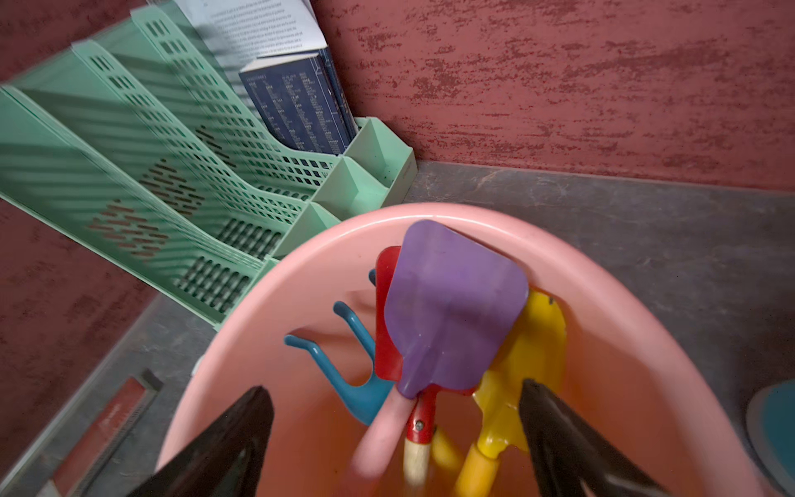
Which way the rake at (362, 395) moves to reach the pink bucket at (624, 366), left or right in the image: right.
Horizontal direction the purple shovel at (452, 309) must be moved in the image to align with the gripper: left.
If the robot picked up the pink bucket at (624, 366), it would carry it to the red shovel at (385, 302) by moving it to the left in the frame.
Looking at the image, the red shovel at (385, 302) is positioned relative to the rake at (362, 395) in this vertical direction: up.
